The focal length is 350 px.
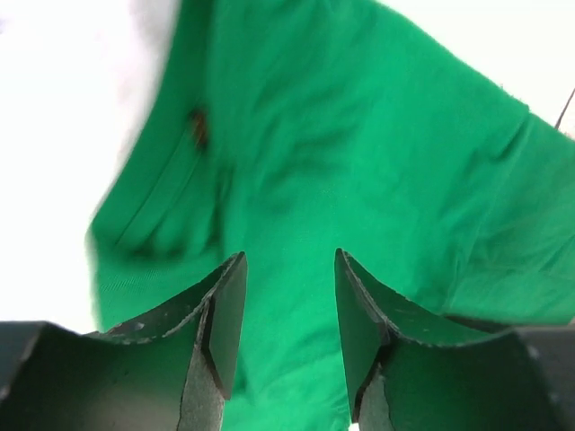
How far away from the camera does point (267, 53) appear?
15.0 centimetres

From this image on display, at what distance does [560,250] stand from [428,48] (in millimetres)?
300

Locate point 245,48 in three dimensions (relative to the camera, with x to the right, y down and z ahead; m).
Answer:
(-0.019, -0.070, 0.146)

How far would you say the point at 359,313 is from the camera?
9.7 centimetres

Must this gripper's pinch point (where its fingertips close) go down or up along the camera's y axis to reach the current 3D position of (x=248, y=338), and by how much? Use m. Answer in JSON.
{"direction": "down", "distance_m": 0.056}

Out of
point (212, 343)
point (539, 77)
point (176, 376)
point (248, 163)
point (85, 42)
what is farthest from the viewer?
point (539, 77)

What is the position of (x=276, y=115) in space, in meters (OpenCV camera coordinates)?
(-0.008, -0.048, 0.164)

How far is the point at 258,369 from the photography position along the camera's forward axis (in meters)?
0.233

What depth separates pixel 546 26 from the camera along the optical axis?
215 mm

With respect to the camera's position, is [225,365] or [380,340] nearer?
[380,340]

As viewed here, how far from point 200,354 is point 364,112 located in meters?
0.149

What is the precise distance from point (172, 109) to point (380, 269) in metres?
0.169

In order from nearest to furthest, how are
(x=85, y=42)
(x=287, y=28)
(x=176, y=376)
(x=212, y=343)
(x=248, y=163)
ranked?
(x=176, y=376), (x=212, y=343), (x=85, y=42), (x=287, y=28), (x=248, y=163)

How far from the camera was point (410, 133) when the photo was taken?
0.668 feet

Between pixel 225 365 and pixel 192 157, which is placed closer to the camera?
pixel 225 365

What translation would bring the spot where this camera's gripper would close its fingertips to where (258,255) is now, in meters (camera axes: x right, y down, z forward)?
(-0.017, 0.003, 0.048)

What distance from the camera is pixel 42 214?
141mm

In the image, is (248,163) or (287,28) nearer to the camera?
(287,28)

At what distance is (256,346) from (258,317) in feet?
0.075

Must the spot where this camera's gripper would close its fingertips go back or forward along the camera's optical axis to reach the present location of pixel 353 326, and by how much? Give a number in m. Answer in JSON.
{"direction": "back", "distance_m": 0.042}

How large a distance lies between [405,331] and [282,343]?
17.6 cm

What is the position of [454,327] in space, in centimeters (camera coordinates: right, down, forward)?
(3.5, 2.4, 7.5)

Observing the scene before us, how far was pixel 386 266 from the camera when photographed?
0.244 meters

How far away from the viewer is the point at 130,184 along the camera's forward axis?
0.493ft

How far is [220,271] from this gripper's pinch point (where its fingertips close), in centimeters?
3.7

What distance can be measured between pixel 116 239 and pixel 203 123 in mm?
65

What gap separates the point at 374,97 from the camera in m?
0.184
